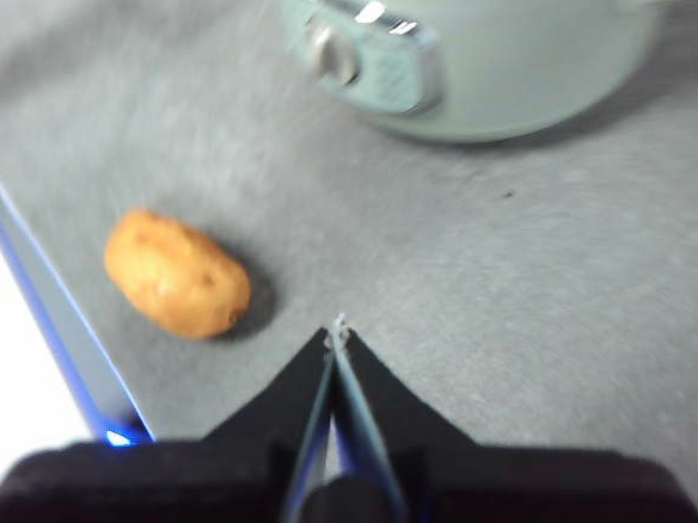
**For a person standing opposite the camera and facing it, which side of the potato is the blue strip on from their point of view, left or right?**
Right.

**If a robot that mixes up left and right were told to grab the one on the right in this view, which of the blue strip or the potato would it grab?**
The blue strip.

